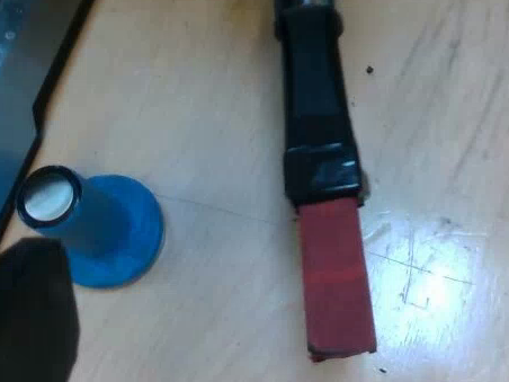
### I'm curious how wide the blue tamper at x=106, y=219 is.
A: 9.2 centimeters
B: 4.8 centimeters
B: 4.8 centimeters

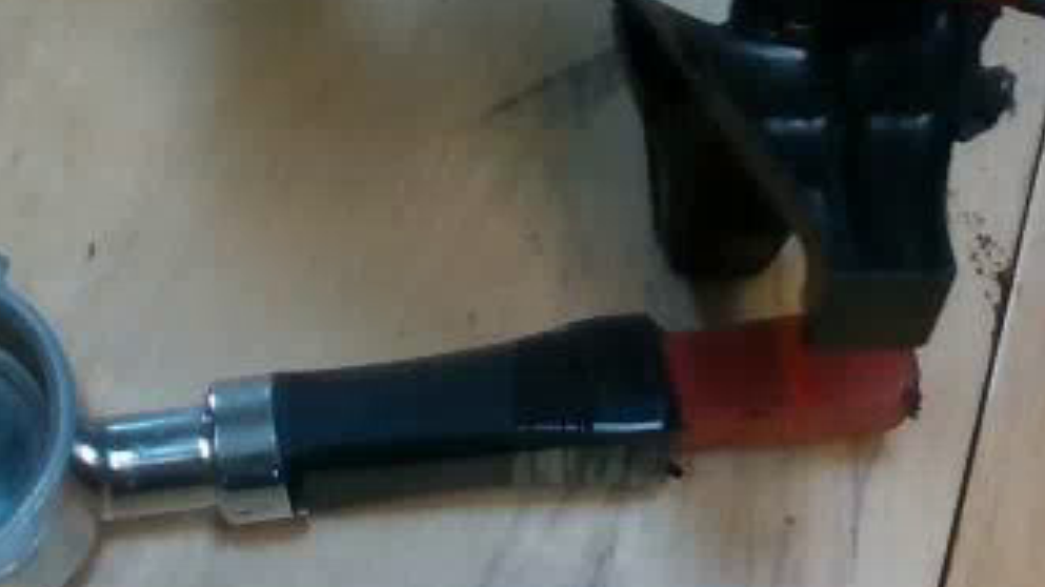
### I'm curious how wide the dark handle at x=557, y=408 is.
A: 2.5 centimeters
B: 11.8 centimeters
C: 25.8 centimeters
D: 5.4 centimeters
A: 2.5 centimeters

